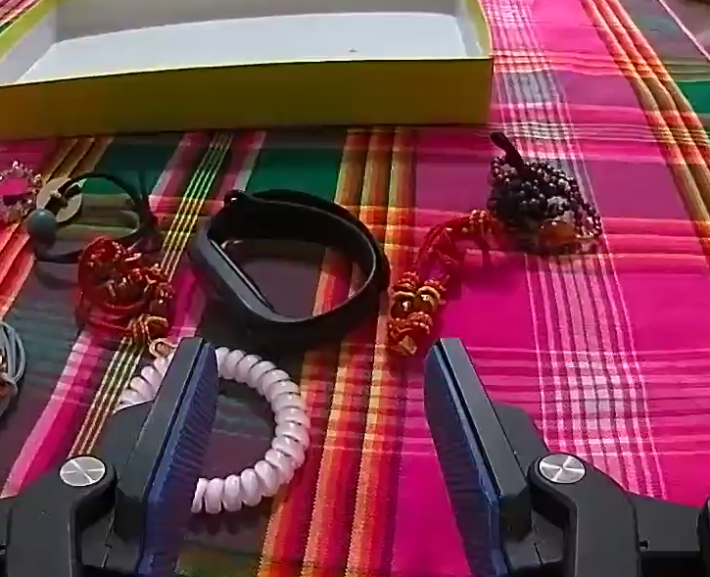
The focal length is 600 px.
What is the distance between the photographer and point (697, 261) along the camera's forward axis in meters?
0.197

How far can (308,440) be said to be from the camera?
161 millimetres

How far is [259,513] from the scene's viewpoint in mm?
146

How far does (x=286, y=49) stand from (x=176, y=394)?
0.262m

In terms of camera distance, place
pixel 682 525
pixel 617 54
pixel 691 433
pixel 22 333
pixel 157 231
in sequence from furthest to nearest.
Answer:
1. pixel 617 54
2. pixel 157 231
3. pixel 22 333
4. pixel 691 433
5. pixel 682 525

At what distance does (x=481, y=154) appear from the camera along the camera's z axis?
24.3 centimetres

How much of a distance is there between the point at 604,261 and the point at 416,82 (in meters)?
0.107

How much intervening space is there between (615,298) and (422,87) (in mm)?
119

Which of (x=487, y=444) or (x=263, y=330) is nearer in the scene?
(x=487, y=444)

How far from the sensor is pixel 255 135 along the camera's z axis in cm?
26.0

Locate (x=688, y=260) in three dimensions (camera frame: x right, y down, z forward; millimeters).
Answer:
(122, -7, 197)

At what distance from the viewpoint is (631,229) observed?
0.210 meters

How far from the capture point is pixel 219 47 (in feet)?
1.051

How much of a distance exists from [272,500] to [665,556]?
0.103 m

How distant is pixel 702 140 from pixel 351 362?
7.79 inches

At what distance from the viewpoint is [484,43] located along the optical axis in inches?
10.04

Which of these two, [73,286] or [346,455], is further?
[73,286]

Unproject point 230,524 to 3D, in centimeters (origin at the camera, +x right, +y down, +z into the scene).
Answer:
(-3.0, 6.1, 14.4)

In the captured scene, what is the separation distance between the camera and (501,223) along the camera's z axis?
20.9 centimetres

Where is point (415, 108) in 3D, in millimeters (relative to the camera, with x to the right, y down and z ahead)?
(27, -77, 251)

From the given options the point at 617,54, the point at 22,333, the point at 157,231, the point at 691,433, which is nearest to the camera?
the point at 691,433

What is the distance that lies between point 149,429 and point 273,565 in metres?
0.067

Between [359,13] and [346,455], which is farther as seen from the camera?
[359,13]
